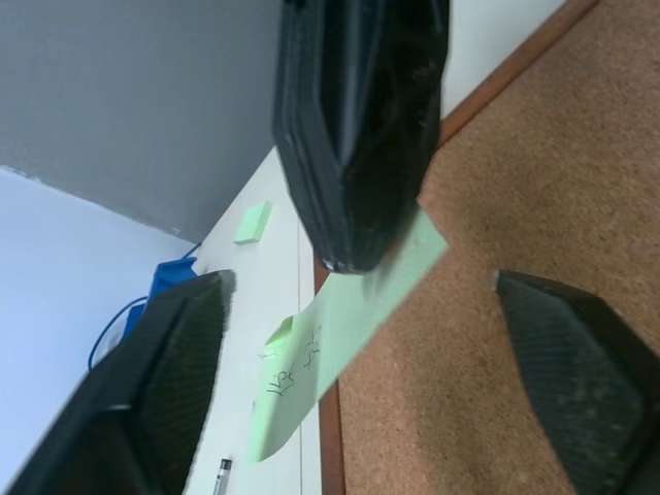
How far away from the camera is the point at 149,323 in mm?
70

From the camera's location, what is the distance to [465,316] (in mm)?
182

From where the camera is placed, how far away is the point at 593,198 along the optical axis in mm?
153

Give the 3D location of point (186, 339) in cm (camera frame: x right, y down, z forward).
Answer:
(-2.5, 1.5, 7.2)

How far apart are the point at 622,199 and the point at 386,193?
0.11 meters

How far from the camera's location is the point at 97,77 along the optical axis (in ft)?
2.24

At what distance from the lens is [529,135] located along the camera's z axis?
19.0 cm

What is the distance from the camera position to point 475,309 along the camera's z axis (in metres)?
0.18

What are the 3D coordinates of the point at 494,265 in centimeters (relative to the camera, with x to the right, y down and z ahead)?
(7.3, 0.6, 17.9)

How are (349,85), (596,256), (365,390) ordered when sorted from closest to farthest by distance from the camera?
(349,85) < (596,256) < (365,390)

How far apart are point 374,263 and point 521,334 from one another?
0.123 ft

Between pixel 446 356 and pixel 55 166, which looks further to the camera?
pixel 55 166

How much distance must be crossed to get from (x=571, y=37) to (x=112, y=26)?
0.67m

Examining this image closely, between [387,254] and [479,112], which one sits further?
[479,112]

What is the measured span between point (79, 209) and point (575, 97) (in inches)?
37.10

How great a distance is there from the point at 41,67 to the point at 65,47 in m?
0.06

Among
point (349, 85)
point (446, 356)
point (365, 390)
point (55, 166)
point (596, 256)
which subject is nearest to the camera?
point (349, 85)

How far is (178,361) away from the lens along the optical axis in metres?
0.07

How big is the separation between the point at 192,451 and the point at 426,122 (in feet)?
0.25

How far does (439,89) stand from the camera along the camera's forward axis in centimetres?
8.2

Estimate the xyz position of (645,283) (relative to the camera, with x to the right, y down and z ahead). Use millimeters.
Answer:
(101, 10, 128)

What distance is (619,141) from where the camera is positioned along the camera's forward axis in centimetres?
15.3

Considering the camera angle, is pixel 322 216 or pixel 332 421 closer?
pixel 322 216
